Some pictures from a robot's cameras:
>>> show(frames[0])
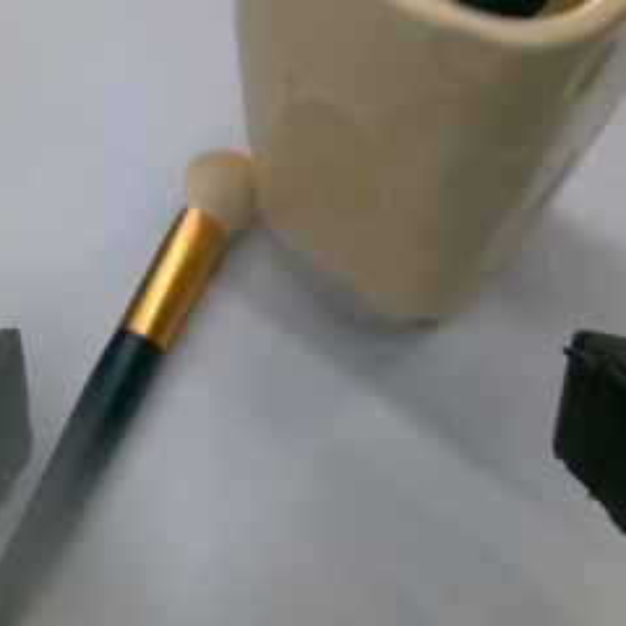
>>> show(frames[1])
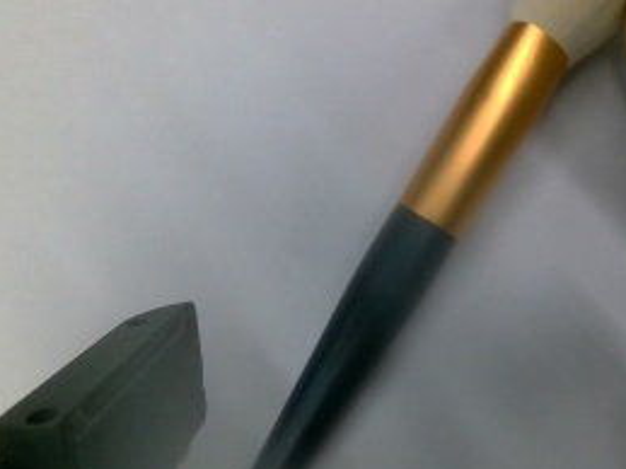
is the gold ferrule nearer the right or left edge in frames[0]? Left.
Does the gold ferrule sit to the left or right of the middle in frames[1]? Right.
